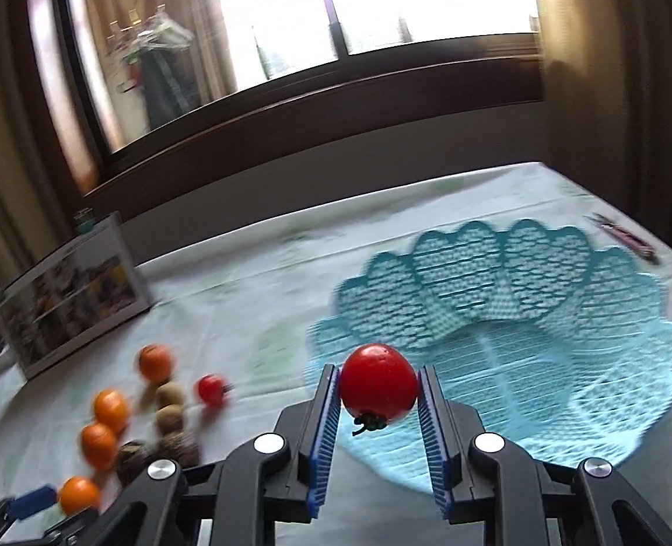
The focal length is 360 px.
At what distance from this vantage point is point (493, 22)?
2.198 ft

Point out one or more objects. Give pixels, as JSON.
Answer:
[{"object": "teal lace basket", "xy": [555, 371]}]

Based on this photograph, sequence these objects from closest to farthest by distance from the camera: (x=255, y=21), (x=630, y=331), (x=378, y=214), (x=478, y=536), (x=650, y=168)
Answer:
(x=478, y=536) → (x=630, y=331) → (x=378, y=214) → (x=650, y=168) → (x=255, y=21)

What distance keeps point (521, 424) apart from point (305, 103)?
2.291 feet

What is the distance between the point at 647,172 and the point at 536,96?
12.31 inches

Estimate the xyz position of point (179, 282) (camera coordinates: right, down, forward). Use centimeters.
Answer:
(-22.1, 1.2, 47.4)

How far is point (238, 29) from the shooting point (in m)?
1.737

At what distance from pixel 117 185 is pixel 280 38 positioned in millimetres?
530

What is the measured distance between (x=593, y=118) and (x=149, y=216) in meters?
1.046

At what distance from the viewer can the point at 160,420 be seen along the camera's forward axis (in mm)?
237

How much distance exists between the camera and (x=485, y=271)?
0.851 ft

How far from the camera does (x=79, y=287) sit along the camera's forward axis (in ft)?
1.359

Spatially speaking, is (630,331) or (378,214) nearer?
(630,331)

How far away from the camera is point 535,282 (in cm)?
23.7

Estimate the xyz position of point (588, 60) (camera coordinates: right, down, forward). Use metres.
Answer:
(0.513, -0.463, 0.517)

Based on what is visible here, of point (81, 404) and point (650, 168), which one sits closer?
point (81, 404)

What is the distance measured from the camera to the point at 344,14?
0.673 metres

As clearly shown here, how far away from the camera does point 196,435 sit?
241 mm
